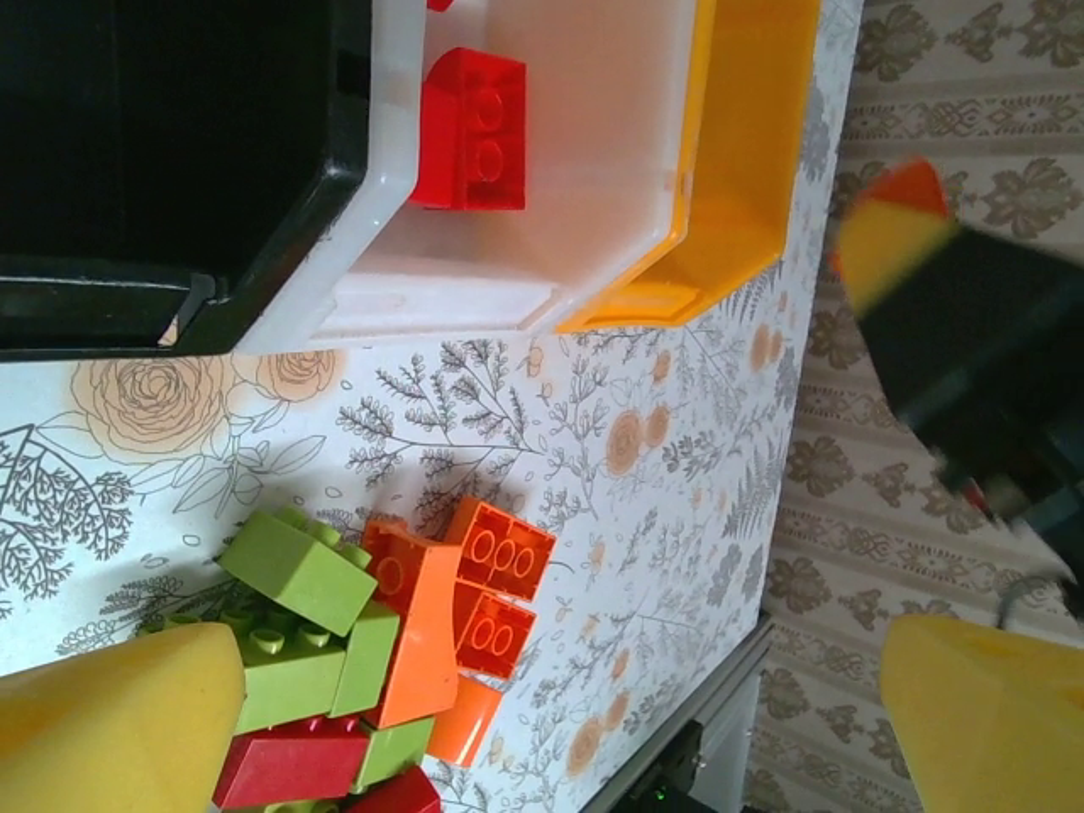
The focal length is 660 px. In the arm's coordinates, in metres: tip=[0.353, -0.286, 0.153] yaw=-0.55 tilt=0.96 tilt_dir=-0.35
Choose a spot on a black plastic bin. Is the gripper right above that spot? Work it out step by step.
Black plastic bin: pixel (171, 138)
Going straight down, the gripper lands at: (131, 460)
Error right in the image ≈ 0.009 m
Error up in the image ≈ 0.076 m
Image right, in the arm's axes = (cos(yaw), sin(yaw)) = (cos(-0.55), sin(-0.55)) = (0.853, -0.523)
Image up, in the arm's axes = (-sin(yaw), cos(yaw)) = (0.523, 0.853)
Move = error right × image right + error up × image up = 0.009 × (0.853, -0.523) + 0.076 × (0.523, 0.853) = (0.047, 0.060) m
Target = tip + move = (0.353, -0.286) + (0.047, 0.060) = (0.400, -0.226) m
Length of the move = √(0.047² + 0.060²) = 0.076 m
Lined up (within 0.02 m)? 0.076 ≥ 0.02, so no
